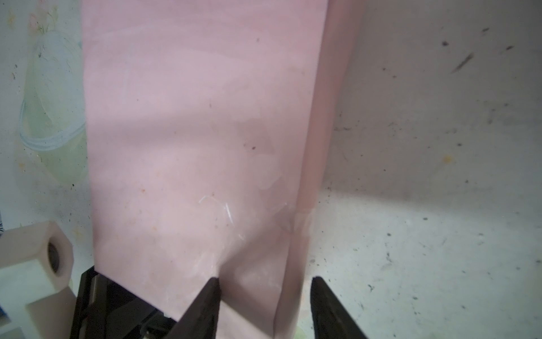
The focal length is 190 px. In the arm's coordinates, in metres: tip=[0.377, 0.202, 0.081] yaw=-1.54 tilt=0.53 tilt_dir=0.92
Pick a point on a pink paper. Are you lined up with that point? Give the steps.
Pink paper: at (204, 82)
Where the gripper would land: (298, 233)
Gap right in the picture ≈ -0.021 m
Gap up in the picture ≈ 0.090 m
Picture right, in the arm's axes = (cos(yaw), sin(yaw)) = (cos(-1.54), sin(-1.54)) = (0.031, -1.000)
Picture up, in the arm's axes = (-sin(yaw), cos(yaw)) = (1.000, 0.031)
Move = gap right × picture right + gap up × picture up = -0.021 × (0.031, -1.000) + 0.090 × (1.000, 0.031) = (0.089, 0.024) m
Goal = tip + move = (0.377, 0.202) + (0.089, 0.024) = (0.466, 0.226) m
Distance to move = √(0.089² + 0.024²) = 0.092 m
Lined up (within 0.02 m)? 0.092 ≥ 0.02, so no
